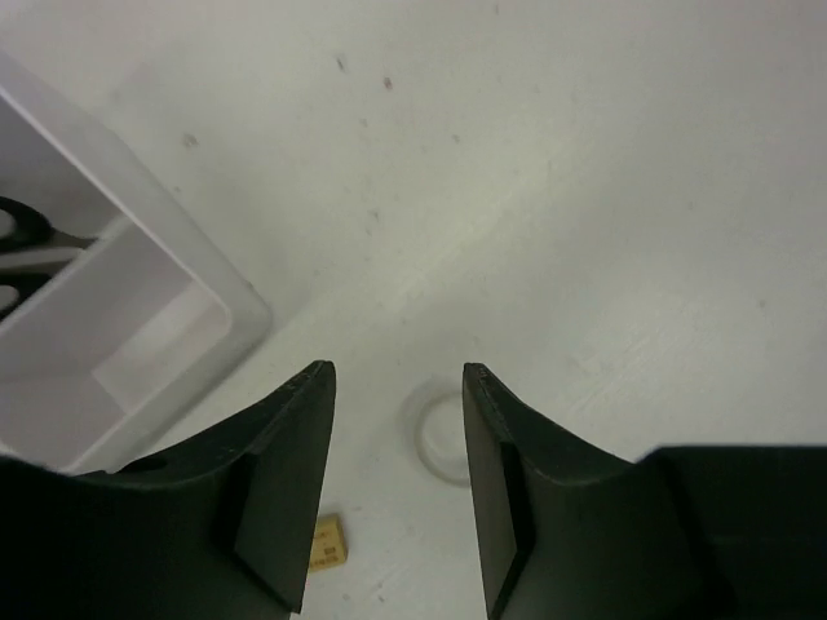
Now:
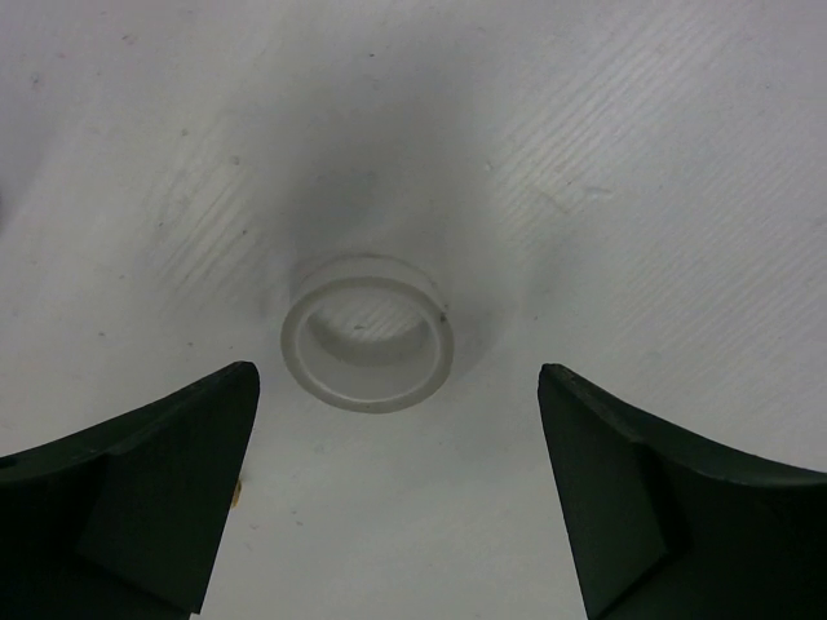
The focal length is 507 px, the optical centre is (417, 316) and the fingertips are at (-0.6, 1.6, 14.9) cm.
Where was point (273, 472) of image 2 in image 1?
[373, 545]
